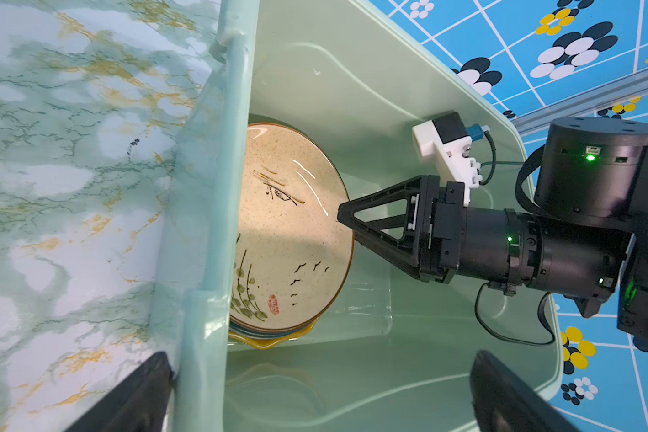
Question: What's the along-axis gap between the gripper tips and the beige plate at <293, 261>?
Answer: approx. 18.0 centimetres

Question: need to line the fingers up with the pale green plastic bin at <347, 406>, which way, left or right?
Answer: right

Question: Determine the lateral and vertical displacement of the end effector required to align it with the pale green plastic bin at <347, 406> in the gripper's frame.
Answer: right: 1.9 centimetres, down: 10.5 centimetres

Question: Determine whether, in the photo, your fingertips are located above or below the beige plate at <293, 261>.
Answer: below

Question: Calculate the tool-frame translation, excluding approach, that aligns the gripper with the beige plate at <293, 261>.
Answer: left: 2.3 centimetres, down: 10.5 centimetres

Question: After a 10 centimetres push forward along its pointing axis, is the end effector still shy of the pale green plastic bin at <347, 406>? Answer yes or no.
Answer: no

